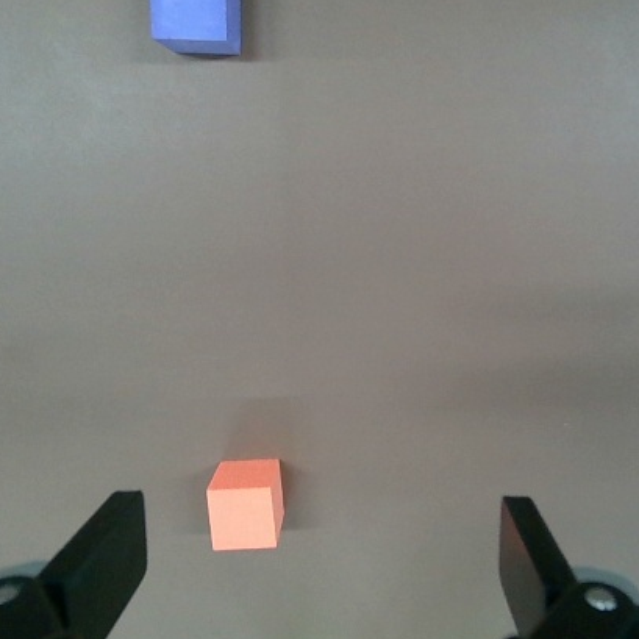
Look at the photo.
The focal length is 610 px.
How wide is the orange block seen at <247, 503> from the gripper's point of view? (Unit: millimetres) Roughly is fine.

71 millimeters

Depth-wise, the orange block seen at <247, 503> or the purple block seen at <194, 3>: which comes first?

the purple block

